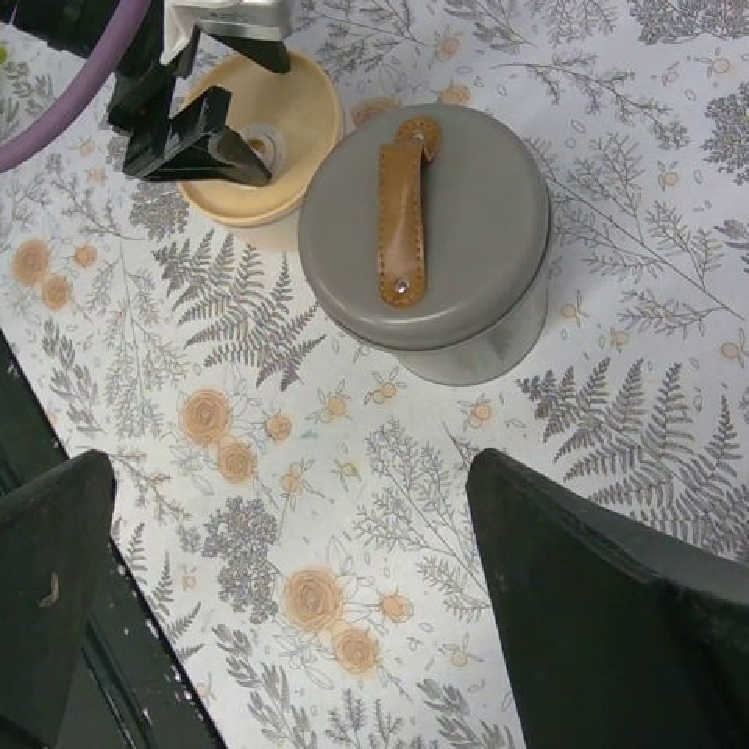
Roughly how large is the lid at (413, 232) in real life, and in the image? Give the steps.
Actual span ≈ 10.3 cm
Edges: (311, 283), (539, 170)
Span in the image = √((539 - 311)² + (283 - 170)²) = 254 px
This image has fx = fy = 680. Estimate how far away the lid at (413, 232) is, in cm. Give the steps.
Distance from the camera = focal length × actual span / span in the image = 680 × 10.3 / 254 = 27.6 cm
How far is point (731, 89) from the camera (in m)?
0.39
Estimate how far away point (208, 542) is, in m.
0.47
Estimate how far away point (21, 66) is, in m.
0.60
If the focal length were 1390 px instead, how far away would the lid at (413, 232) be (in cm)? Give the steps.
Distance from the camera = focal length × actual span / span in the image = 1390 × 10.3 / 254 = 56.4 cm
